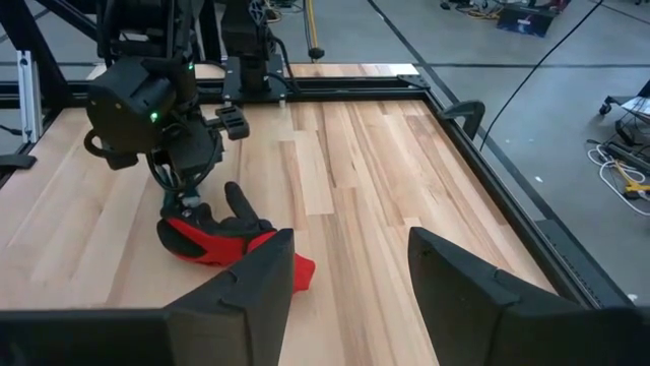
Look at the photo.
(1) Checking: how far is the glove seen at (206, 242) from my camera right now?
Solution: 35.8 cm
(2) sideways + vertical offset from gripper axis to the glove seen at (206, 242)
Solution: left: 13.7 cm and down: 12.9 cm
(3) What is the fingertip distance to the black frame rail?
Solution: 43.8 cm
